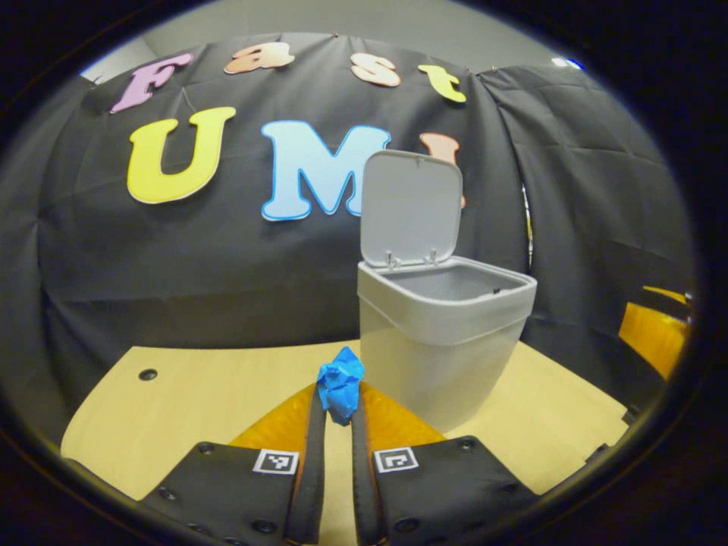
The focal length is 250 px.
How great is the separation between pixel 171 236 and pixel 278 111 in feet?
1.663

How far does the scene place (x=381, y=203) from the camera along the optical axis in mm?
367

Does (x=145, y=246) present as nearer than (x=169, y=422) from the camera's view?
No

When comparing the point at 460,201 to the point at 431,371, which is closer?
the point at 431,371

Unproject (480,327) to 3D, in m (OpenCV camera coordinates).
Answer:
(0.128, 0.065, 0.235)

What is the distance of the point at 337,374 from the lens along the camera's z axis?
12.9 cm

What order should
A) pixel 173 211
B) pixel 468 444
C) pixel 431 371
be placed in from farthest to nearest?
pixel 173 211
pixel 431 371
pixel 468 444

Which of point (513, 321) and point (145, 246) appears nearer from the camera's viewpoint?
point (513, 321)

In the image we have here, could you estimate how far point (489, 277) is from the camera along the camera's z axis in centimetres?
36.8

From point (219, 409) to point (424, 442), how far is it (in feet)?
1.524

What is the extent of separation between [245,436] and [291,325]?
624 mm

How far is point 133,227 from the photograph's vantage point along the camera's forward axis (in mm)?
425

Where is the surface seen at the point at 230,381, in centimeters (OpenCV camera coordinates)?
(-29.3, 28.1, 43.3)

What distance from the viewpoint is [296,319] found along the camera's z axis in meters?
0.664

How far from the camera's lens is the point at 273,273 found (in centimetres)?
61.0

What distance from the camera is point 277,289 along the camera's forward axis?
62.4cm

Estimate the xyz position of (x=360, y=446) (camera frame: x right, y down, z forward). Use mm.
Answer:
(2, 76, 72)

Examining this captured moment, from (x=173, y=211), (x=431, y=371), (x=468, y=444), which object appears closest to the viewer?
(x=468, y=444)

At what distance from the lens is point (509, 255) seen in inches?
38.25

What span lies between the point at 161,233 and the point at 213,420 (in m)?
0.540

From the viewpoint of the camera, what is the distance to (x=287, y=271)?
623 mm

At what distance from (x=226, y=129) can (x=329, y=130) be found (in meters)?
0.298

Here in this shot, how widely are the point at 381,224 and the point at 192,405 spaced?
1.772 ft
